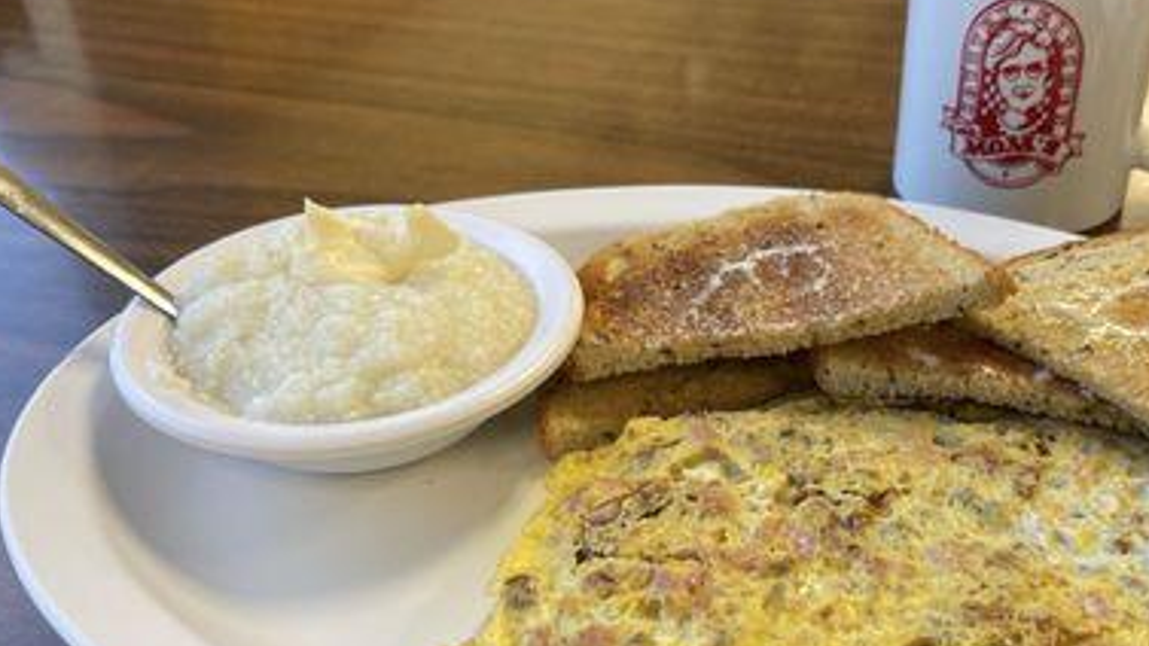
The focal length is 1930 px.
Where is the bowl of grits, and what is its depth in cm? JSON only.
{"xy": [348, 336], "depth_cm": 45.7}
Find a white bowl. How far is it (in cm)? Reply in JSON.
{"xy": [348, 437], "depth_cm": 44.1}
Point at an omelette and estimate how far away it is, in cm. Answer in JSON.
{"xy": [885, 586], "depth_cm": 40.8}
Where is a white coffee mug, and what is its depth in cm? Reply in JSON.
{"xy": [1056, 53], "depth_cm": 52.1}
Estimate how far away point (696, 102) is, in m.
0.652
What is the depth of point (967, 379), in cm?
46.4
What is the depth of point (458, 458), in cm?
48.5
